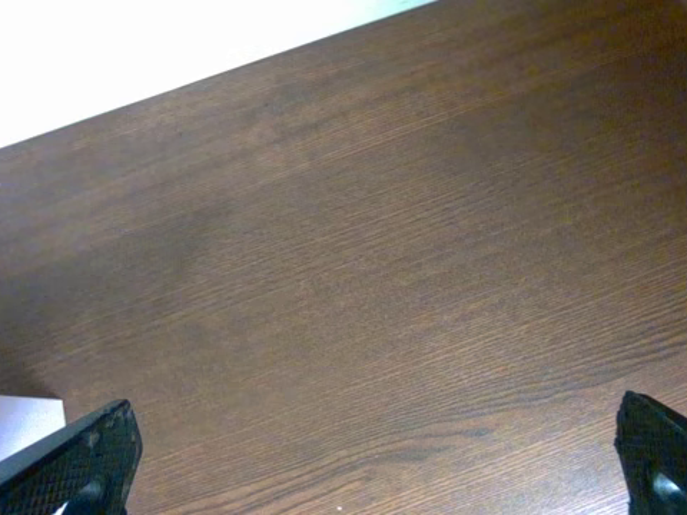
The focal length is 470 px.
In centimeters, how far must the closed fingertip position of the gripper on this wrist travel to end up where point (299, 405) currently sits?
29.5

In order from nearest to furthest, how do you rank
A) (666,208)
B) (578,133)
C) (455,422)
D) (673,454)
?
(673,454) < (455,422) < (666,208) < (578,133)

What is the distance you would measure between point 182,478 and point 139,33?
0.39m

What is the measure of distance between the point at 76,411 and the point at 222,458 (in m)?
0.13

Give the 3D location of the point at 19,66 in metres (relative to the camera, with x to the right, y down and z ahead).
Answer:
(-0.285, -0.169, 0.416)

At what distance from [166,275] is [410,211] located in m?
0.23

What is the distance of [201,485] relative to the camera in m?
0.36

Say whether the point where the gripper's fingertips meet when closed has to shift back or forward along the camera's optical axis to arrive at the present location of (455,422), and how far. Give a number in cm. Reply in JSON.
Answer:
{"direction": "forward", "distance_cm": 26.5}

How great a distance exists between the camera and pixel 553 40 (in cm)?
47.4

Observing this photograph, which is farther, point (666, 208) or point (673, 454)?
point (666, 208)

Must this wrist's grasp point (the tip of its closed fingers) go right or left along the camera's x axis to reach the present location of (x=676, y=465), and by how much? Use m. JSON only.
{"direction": "right", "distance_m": 0.052}

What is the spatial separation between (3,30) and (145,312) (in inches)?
10.09

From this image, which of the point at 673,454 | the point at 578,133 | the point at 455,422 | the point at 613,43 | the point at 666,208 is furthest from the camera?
the point at 613,43

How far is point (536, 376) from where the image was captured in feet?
1.20

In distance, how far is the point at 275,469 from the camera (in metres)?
0.36

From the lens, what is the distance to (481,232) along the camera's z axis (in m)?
0.41

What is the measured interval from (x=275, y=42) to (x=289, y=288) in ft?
0.87

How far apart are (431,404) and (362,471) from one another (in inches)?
2.89

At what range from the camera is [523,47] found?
474 mm

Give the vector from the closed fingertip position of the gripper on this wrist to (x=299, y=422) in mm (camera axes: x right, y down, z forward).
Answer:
(-38, 97, 276)

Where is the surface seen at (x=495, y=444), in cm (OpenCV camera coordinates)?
(11.7, 14.3, 35.2)

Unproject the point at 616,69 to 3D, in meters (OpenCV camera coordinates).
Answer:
(0.276, -0.191, 0.456)

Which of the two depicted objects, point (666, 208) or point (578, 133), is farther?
point (578, 133)

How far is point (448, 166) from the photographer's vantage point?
17.13 inches

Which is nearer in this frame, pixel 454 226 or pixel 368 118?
pixel 454 226

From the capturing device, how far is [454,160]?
437mm

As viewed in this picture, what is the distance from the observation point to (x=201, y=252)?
429mm
